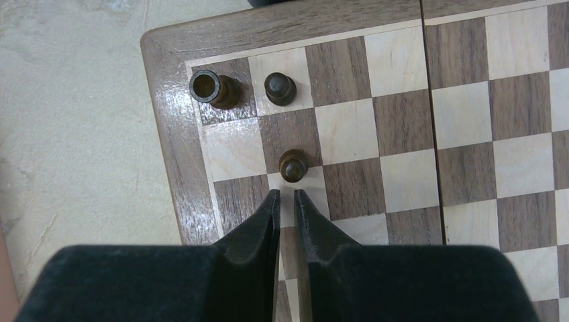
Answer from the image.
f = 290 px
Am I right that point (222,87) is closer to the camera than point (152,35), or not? Yes.
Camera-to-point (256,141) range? 15.4 cm.
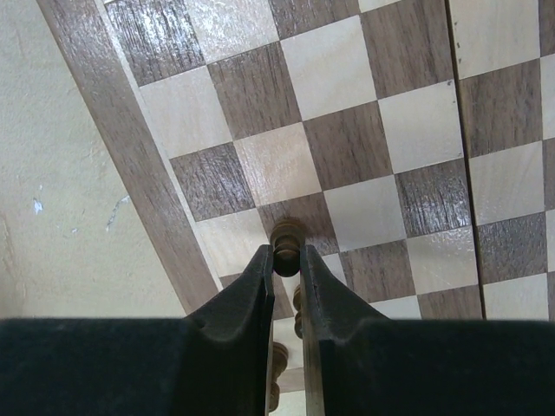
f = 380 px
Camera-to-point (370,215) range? 16.1 cm.
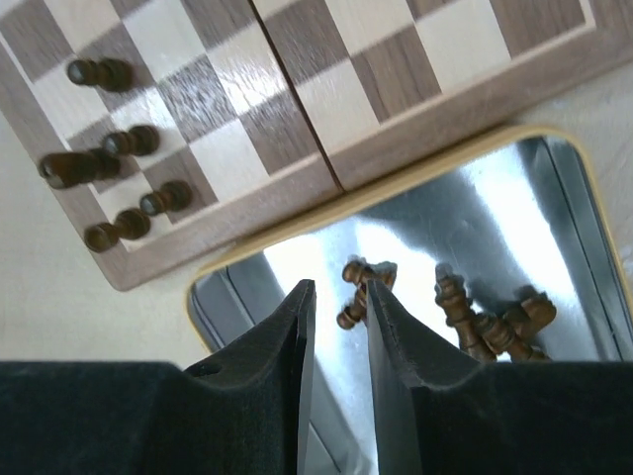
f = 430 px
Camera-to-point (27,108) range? 22.7 cm.
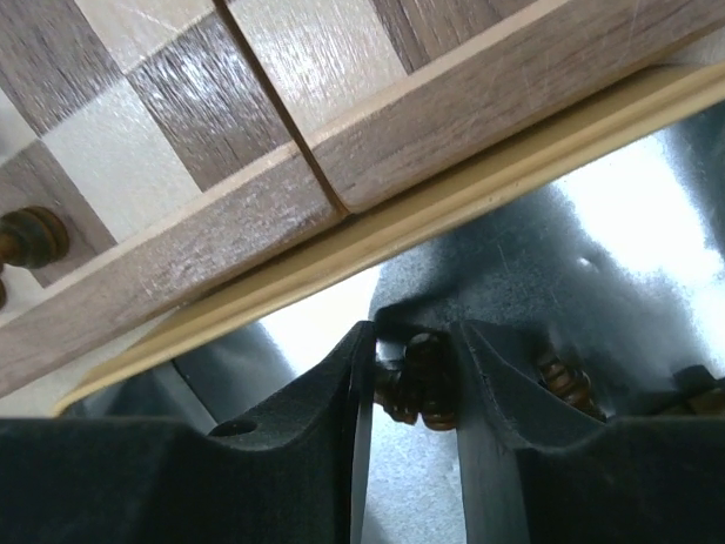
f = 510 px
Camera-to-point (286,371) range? 17.1 cm.
